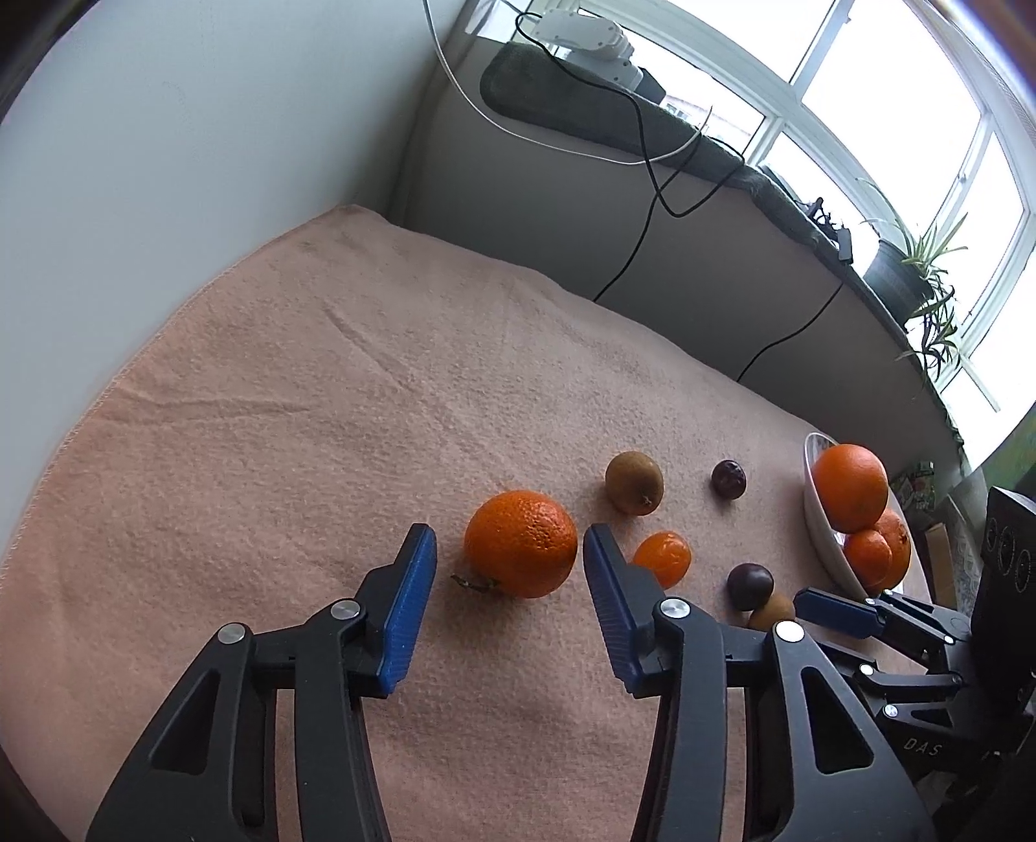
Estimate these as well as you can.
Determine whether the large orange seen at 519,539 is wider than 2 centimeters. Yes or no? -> Yes.
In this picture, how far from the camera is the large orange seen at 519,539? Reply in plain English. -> 11.4 centimeters.
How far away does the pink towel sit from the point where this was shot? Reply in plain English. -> Close to 17.0 centimeters.
